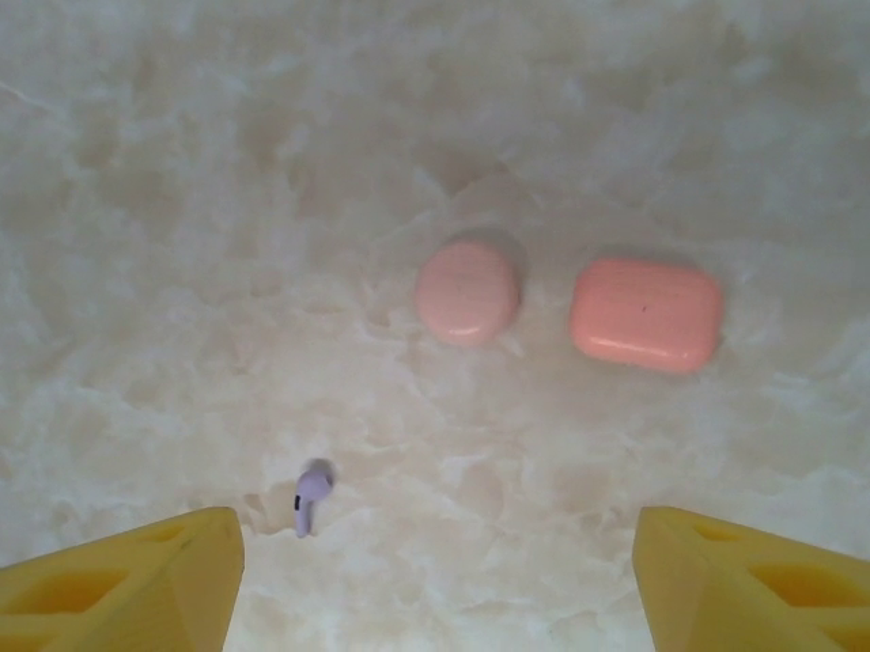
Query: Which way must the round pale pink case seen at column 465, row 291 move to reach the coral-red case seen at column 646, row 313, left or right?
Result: right
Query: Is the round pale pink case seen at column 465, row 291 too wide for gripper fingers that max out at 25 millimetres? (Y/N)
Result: Y
